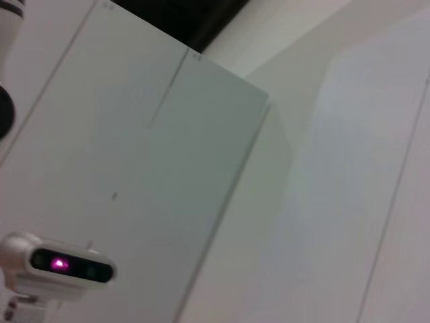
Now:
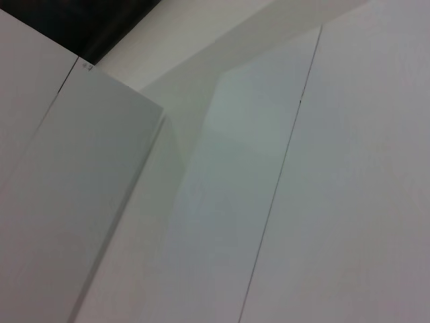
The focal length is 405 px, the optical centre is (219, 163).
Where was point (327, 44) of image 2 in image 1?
out of view
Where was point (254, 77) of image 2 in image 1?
[370, 58]
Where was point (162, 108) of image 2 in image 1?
[267, 94]
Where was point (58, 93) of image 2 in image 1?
[170, 83]
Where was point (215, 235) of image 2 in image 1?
[326, 225]
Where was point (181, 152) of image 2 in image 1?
[287, 139]
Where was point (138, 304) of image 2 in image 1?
[246, 287]
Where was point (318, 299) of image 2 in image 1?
out of view
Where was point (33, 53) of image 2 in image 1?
[148, 46]
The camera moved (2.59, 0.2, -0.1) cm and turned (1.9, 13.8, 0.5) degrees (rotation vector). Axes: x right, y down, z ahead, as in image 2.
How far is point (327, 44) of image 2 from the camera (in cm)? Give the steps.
Same point in image 1: out of view, so can't triangulate
Depth by eye ≈ 89.9 cm
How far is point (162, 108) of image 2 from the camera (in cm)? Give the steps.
Same point in image 1: (267, 94)
Lens distortion: small
With the camera's turn undone = (267, 94) rotated by (-1.9, -13.8, -0.5) degrees = (168, 108)
Disparity in x = 168 − 162 = 6 px, too small to triangulate
Depth by eye ≈ 166.3 cm
